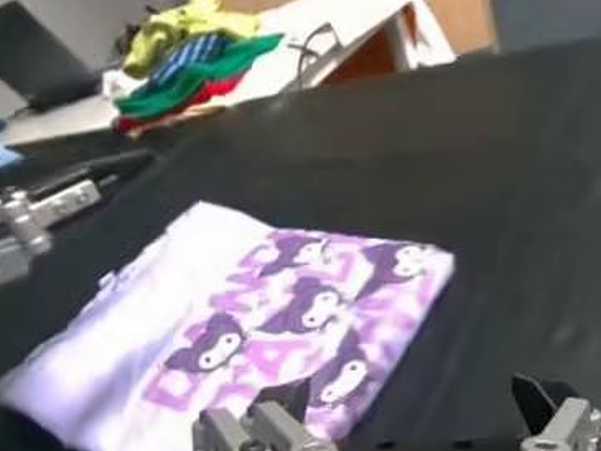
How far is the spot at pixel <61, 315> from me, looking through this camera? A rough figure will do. Approximately 0.53 m
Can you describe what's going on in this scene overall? A white piece of fabric with a purple cartoon character print lies on a black surface, with metal gripper parts visible at the edges of the view. Behind it, a white table holds a heap of yellow, blue, green and red fabric.
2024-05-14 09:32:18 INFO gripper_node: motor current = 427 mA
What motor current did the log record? The log recorded a motor current of 427 mA.
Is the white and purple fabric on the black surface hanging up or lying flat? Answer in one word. Lying
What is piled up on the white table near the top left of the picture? A pile of colorful fabric
